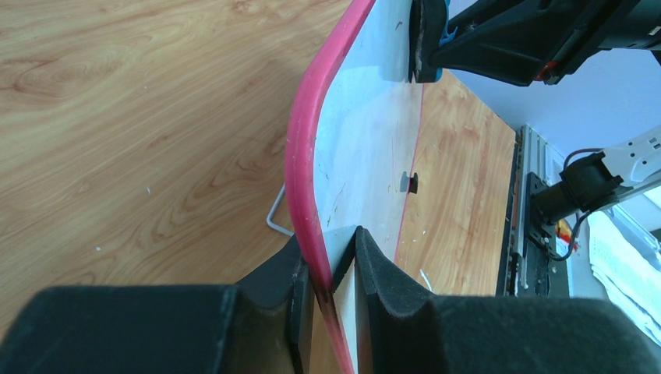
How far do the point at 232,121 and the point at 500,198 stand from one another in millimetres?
480

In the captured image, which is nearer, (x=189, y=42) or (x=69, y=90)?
(x=69, y=90)

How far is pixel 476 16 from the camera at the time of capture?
0.248 m

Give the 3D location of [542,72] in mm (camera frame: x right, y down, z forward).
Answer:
(161, -93, 260)

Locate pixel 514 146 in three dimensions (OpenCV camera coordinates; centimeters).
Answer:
(40.6, -10.1, 76.4)

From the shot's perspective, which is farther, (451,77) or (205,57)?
(451,77)

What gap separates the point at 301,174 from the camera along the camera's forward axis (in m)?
0.085

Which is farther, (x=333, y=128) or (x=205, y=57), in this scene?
(x=205, y=57)

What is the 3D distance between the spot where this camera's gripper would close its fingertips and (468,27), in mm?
200

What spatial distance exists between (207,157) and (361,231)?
264 millimetres

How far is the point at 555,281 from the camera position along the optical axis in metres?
0.557

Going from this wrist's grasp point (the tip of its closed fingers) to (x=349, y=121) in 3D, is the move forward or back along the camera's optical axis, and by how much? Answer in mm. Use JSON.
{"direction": "back", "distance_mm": 27}

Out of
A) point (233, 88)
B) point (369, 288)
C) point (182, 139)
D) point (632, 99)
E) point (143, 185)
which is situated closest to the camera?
point (369, 288)

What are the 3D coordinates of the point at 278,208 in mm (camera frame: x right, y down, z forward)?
(-62, 19, 361)

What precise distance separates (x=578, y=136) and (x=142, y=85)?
95.1 cm

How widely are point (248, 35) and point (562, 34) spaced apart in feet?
1.289

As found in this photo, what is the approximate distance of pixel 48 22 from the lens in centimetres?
33.2

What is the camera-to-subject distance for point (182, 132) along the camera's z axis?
1.137 feet

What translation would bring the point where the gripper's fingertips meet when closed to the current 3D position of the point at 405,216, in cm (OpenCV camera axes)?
(9.4, 1.6, 30.5)

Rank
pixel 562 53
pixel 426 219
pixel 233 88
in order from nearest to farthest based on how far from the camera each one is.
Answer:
pixel 562 53
pixel 233 88
pixel 426 219

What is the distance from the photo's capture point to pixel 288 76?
476mm

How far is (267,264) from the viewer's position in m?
0.096

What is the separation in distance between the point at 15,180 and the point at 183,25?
26.9 centimetres

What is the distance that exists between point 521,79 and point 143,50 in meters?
0.385

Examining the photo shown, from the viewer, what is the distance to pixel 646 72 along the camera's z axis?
70.5cm

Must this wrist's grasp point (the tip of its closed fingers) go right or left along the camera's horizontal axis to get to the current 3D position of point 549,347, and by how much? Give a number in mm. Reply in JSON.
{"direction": "right", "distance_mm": 20}

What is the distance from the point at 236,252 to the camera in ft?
1.028
